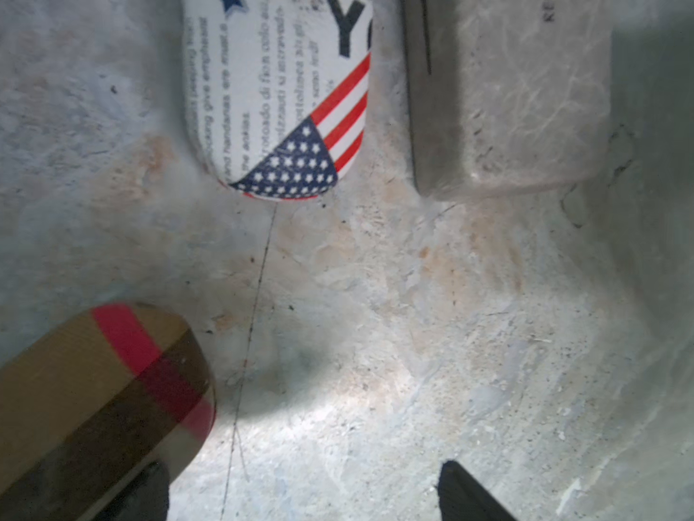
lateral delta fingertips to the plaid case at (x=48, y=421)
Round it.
8 cm left.

